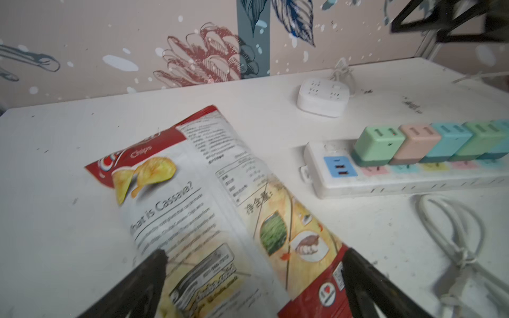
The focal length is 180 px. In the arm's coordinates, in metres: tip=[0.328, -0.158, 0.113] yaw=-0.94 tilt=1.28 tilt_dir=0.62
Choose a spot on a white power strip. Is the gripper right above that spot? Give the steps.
White power strip: pixel (338, 178)
Where the gripper would land: (249, 296)
Gap right in the picture ≈ 0.108 m
Gap up in the picture ≈ 0.108 m
Picture right, in the arm's axes = (cos(yaw), sin(yaw)) = (cos(-0.94), sin(-0.94)) = (0.590, -0.808)
Picture up, in the arm's axes = (-sin(yaw), cos(yaw)) = (0.808, 0.590)
Move = gap right · picture right + gap up · picture up = 0.108 · (0.590, -0.808) + 0.108 · (0.808, 0.590) = (0.151, -0.024) m
New position = tip + move = (0.328, -0.158) + (0.151, -0.024) = (0.479, -0.182) m
Length of the move = √(0.151² + (-0.024)²) = 0.153 m
Lined up (within 0.02 m)? 0.153 ≥ 0.02, so no
